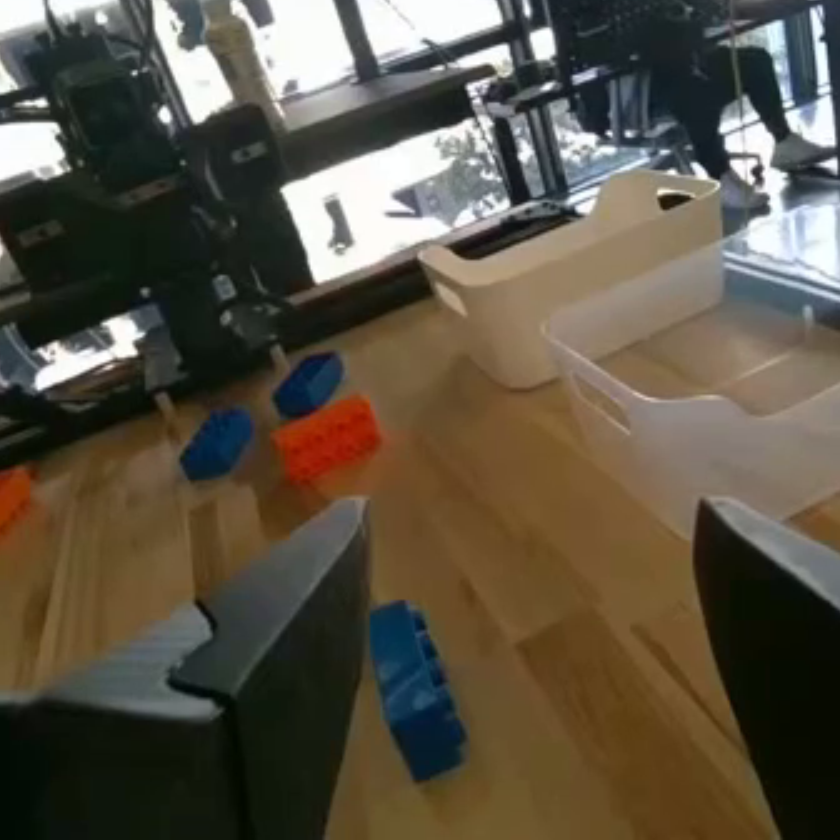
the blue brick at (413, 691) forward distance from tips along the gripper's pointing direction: 138 mm
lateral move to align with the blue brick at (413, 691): 29 mm to the left
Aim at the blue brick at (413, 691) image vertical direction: down
